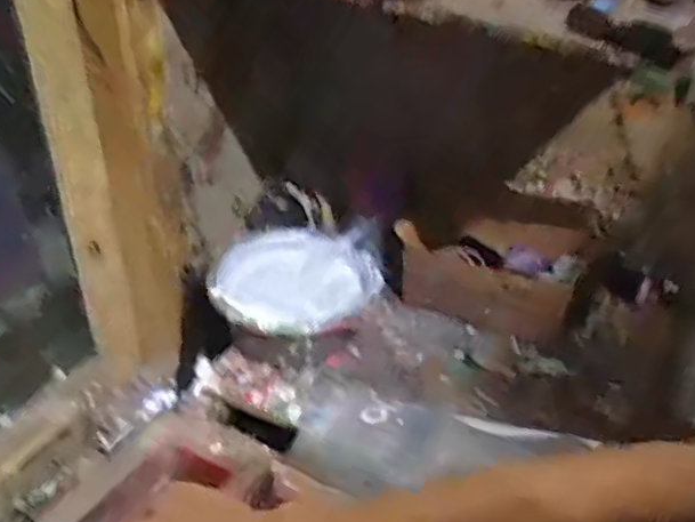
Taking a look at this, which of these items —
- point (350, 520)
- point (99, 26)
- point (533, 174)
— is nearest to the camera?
point (350, 520)

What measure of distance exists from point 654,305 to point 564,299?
0.302 feet

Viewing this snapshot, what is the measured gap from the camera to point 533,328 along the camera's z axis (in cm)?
78.2

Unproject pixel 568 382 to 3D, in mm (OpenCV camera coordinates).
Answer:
(246, 134, 753)

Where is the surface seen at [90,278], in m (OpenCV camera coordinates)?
(-0.331, 0.022, 0.871)

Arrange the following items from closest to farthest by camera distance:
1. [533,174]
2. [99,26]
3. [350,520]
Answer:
[350,520] → [99,26] → [533,174]

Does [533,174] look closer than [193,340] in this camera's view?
Yes

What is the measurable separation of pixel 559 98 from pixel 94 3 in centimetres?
50.5

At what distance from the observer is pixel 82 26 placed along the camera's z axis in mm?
725

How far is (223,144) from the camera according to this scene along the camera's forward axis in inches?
34.60

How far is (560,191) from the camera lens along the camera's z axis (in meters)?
0.838

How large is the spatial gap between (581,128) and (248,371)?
481 mm

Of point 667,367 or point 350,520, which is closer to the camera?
point 350,520

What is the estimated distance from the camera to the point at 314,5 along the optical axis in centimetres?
66.1

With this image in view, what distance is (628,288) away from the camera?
2.461 ft

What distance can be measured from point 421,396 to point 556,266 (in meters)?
0.266

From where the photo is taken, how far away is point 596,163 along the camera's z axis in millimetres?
846

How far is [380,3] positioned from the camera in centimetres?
58.6

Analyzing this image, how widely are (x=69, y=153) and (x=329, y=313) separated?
352 mm

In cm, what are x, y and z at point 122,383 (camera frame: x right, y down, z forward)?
(-31.4, 17.0, 94.8)

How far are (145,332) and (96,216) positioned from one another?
0.600 ft

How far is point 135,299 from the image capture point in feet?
2.941

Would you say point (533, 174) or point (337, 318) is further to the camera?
point (533, 174)
